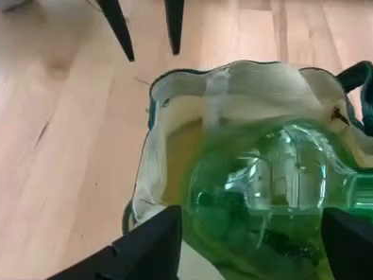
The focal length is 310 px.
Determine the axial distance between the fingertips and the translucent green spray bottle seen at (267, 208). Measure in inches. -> 0.6
